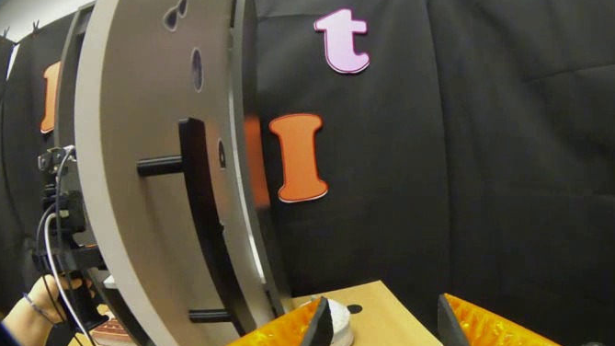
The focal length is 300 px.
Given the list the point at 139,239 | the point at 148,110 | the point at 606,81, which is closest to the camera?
the point at 139,239

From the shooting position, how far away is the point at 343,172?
999 mm

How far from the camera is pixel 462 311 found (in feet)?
0.355

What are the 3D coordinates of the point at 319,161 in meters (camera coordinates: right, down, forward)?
(0.039, -0.043, 0.990)

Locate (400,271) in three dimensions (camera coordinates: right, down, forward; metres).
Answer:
(0.341, 0.438, 1.039)

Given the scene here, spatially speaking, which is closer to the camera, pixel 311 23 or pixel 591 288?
pixel 591 288

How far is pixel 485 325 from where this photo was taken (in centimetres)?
9.1

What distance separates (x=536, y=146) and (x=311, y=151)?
0.704m

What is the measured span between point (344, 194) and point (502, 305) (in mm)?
726

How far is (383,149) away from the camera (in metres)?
0.998

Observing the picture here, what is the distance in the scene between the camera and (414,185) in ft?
3.322

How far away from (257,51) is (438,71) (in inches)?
27.14

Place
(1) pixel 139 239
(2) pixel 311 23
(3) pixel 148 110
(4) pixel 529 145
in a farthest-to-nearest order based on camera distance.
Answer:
1. (2) pixel 311 23
2. (4) pixel 529 145
3. (3) pixel 148 110
4. (1) pixel 139 239

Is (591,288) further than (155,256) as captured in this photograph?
Yes

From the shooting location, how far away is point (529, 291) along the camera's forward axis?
25.25 inches

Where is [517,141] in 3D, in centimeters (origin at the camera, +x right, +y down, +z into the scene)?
(59.9, -10.5, 69.0)

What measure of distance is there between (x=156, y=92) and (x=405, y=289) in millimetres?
1155

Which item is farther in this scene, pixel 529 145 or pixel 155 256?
pixel 529 145

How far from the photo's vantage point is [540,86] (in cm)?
57.6

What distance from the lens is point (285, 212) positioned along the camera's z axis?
0.989 m

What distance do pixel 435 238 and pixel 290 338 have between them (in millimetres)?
1066

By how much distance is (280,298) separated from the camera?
0.499m

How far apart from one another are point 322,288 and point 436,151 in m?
0.727
